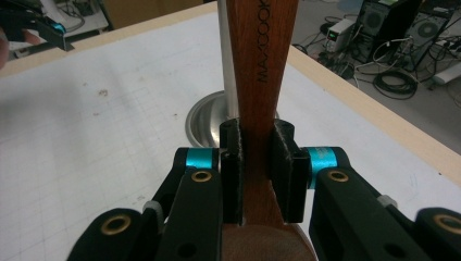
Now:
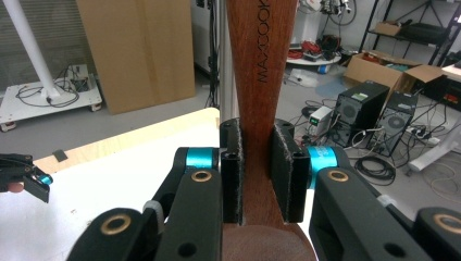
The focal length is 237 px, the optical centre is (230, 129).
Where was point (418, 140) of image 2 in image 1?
[448, 54]
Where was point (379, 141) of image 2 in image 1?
[404, 54]
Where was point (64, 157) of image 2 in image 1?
[72, 46]
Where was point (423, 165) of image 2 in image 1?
[449, 78]
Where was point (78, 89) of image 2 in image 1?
[83, 13]
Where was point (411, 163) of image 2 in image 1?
[436, 76]
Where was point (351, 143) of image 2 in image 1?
[372, 57]
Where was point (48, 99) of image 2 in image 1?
hidden
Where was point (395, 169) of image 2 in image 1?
[417, 83]
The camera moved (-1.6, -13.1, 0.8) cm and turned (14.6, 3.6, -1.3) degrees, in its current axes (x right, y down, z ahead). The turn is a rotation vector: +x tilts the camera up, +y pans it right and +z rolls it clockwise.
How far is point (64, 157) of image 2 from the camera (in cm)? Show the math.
Same point in image 1: (72, 46)
Lens distortion: small
With the camera's turn undone = (72, 46) rotated by (-14.6, -3.6, 1.3) degrees = (61, 104)
Shift in y = 104 - 157 = -53 px
Pixels from centre = 104 - 129 = -25 px
Depth = (focal length * move down - pixels from centre * move ahead) / shift = (237 * (-13.1) - (-25) * 0.8) / (-53) = (-3104.7 - (-20)) / (-53) = -3084.7 / (-53) = 58.2 cm
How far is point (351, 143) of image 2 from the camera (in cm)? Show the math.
Same point in image 1: (372, 57)
Lens distortion: small
With the camera's turn undone = (372, 57) rotated by (-14.6, -3.6, 1.3) degrees = (348, 124)
Shift in y = 124 - 143 = -19 px
Pixels from centre = 124 - 129 = -5 px
Depth = (focal length * move down - pixels from centre * move ahead) / shift = (237 * (-13.1) - (-5) * 0.8) / (-19) = (-3104.7 - (-4)) / (-19) = -3100.7 / (-19) = 163.2 cm
